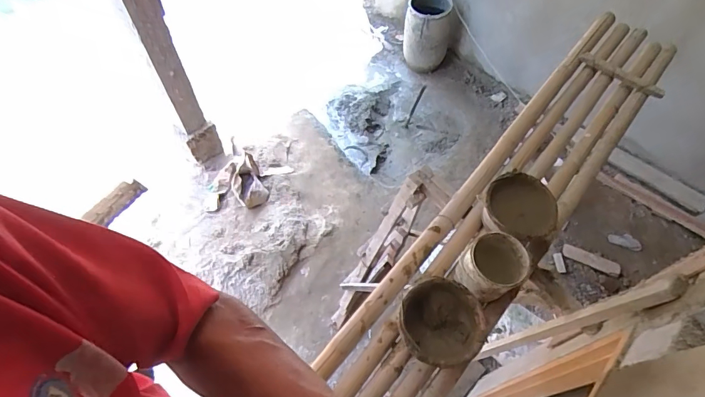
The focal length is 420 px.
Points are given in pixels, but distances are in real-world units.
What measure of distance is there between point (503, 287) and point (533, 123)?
967 millimetres

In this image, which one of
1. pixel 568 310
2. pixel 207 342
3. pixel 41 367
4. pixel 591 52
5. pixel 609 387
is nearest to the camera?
pixel 41 367

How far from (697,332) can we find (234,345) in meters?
1.185

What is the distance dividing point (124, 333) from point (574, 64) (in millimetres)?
2334

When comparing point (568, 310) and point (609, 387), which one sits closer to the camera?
point (609, 387)

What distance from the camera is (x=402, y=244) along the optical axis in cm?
292.6

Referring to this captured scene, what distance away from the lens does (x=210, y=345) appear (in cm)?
32.2

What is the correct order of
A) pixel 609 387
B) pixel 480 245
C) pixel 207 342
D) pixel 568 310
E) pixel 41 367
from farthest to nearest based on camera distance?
pixel 568 310 → pixel 480 245 → pixel 609 387 → pixel 207 342 → pixel 41 367

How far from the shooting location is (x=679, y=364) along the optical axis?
35.63 inches

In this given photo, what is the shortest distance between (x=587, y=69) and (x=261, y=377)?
2351 millimetres

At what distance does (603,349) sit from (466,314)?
491 mm

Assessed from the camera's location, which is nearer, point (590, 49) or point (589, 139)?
point (589, 139)

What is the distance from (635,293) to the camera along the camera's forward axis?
1243 mm

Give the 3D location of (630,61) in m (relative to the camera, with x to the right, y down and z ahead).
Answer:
(1.500, -0.739, 2.278)

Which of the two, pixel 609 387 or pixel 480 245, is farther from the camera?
pixel 480 245

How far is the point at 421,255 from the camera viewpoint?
1516 mm

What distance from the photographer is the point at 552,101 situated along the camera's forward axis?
1.996 metres

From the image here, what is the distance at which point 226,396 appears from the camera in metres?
0.334

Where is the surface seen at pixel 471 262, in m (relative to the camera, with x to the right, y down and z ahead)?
(0.377, 0.202, 1.341)

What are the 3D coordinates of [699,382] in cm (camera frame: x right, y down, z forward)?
(65.2, 34.6, 79.3)

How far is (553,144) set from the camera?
1.988m

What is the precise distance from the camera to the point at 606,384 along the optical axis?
112.5cm

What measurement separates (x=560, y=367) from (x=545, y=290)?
12.58 inches
